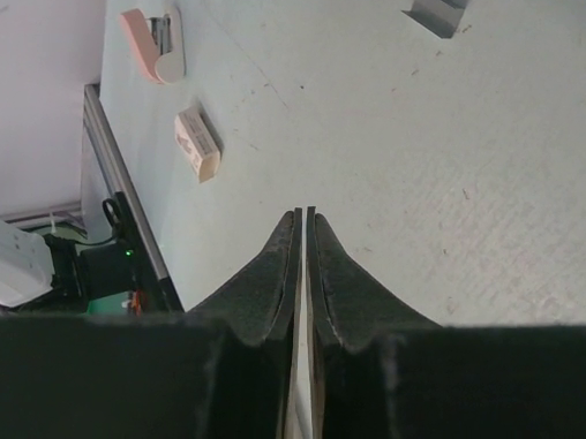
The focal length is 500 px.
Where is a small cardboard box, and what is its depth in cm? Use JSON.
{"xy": [194, 138], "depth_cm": 39.6}
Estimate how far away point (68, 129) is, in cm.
82.0
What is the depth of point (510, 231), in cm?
19.0
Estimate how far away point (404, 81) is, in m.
0.224
